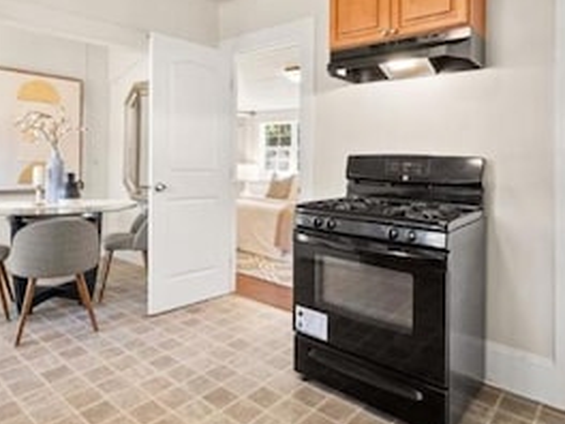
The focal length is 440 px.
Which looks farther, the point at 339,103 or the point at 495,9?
the point at 339,103

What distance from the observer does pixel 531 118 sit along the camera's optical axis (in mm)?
2183

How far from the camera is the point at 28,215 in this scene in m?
3.09

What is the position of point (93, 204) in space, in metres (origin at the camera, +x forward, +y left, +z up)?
(3.59, 1.61, 0.11)

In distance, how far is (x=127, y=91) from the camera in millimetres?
4838

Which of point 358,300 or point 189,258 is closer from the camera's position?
point 358,300

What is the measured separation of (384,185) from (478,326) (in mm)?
855

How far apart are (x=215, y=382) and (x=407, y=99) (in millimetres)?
1884

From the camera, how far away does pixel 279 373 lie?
2.51m

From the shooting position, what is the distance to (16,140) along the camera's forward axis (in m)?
4.19

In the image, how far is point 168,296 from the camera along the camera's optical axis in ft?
10.7

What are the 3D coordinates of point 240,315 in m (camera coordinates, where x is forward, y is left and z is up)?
(3.31, 0.33, -0.69)

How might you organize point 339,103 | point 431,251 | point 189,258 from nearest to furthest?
1. point 431,251
2. point 339,103
3. point 189,258

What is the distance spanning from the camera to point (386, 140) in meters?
2.68

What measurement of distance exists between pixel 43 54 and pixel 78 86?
483mm

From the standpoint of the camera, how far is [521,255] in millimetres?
2321

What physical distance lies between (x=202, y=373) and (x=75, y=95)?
11.9 feet

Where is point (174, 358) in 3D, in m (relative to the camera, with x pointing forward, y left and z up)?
(2.63, 0.64, -0.79)

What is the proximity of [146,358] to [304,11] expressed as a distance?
98.1 inches

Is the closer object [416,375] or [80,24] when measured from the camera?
[416,375]

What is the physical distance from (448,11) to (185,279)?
251 centimetres

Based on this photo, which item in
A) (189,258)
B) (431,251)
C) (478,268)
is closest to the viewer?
(431,251)

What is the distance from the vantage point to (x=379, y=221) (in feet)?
6.66
